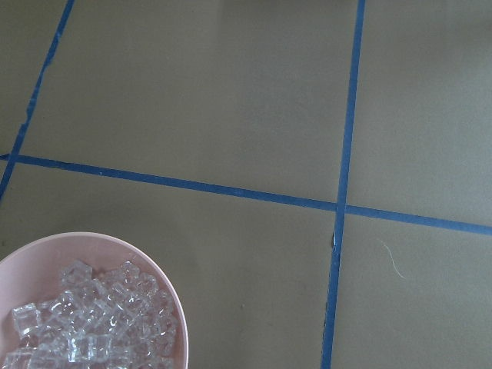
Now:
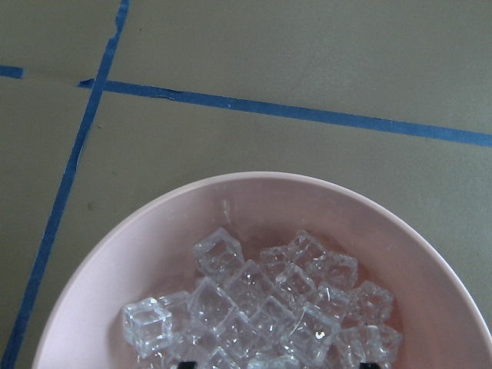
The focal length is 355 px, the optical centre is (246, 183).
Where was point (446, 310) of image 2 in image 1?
[176, 305]
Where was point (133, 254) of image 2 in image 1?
[12, 278]
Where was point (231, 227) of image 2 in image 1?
[80, 259]
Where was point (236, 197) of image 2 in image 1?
[71, 244]
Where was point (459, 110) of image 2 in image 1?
[249, 177]
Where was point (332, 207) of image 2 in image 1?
[125, 249]
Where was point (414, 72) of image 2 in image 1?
[224, 151]
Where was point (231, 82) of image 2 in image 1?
[103, 157]
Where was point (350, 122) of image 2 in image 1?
[179, 185]
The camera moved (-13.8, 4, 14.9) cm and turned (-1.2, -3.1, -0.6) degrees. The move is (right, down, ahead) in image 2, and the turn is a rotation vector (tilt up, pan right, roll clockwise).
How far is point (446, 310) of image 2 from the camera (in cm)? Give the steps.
Same point in image 1: (176, 305)
Lens distortion: small
Without the rotation = (176, 305) rotated by (1.2, 3.1, 0.6) degrees = (195, 295)
Parallax in x = 195 − 446 = -251 px
Pixels from centre = 195 − 246 = -51 px
Depth = (focal length × move right − pixels from centre × move ahead) / parallax = (355 × (-13.8) − (-51) × 14.9) / (-251) = (-4899 − (-759.9)) / (-251) = -4139.1 / (-251) = 16.5 cm
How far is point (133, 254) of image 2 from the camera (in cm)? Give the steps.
Same point in image 1: (12, 278)
Lens distortion: small
Without the rotation = (12, 278) rotated by (1.2, 3.1, 0.6) degrees = (39, 265)
Parallax in x = 39 − 133 = -94 px
Pixels from centre = 39 − 246 = -207 px
Depth = (focal length × move right − pixels from centre × move ahead) / parallax = (355 × (-13.8) − (-207) × 14.9) / (-94) = (-4899 − (-3084.3)) / (-94) = -1814.7 / (-94) = 19.3 cm
